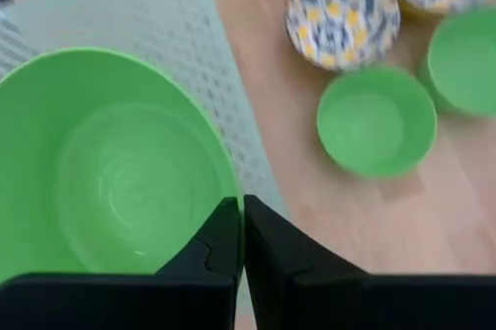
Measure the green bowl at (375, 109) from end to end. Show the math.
Actual size ≈ 12.1 cm
Edge pixels: (376, 67), (376, 176)
Apparent size = 176 - 67 = 109 px
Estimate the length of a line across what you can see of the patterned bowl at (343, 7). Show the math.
Actual size ≈ 11.6 cm
Edge pixels: (287, 22), (399, 22)
Apparent size = 399 - 287 = 112 px
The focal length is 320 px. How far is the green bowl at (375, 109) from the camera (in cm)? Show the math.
Depth = focal length × actual size / apparent size = 320 × 12.1 / 109 = 35.5 cm
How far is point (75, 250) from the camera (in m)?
0.157
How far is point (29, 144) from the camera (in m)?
0.146
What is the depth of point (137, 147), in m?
0.152
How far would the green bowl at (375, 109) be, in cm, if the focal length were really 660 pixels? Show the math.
Depth = focal length × actual size / apparent size = 660 × 12.1 / 109 = 73.3 cm
